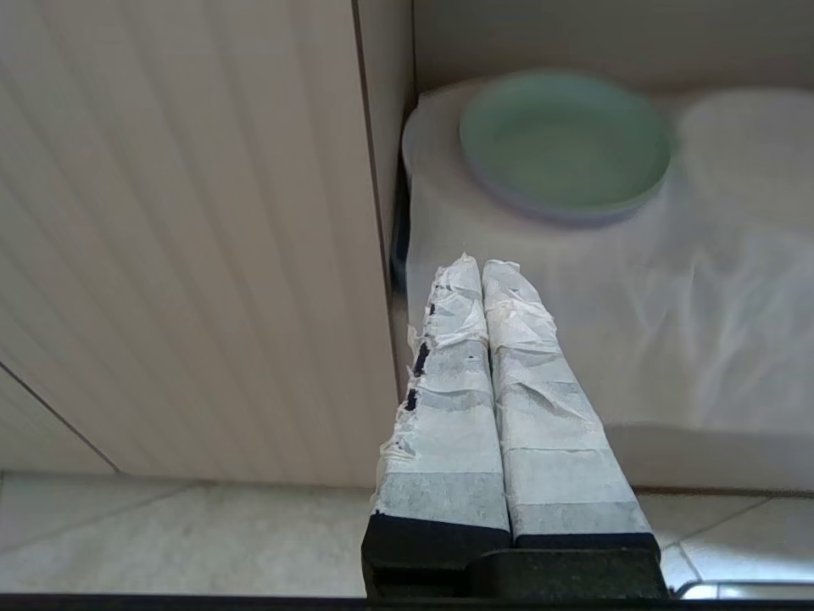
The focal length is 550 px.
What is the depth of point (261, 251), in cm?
38.8
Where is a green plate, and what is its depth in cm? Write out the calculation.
Pixel: (563, 137)
Endpoints: (463, 113), (663, 176)
Size in the image = √((663 - 463)² + (176 - 113)²) = 210 px
Actual size ≈ 18.8 cm
Distance = focal length · actual size / size in the image = 550 · 18.8 / 210 = 49.2 cm
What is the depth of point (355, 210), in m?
0.358
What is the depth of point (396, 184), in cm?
45.6
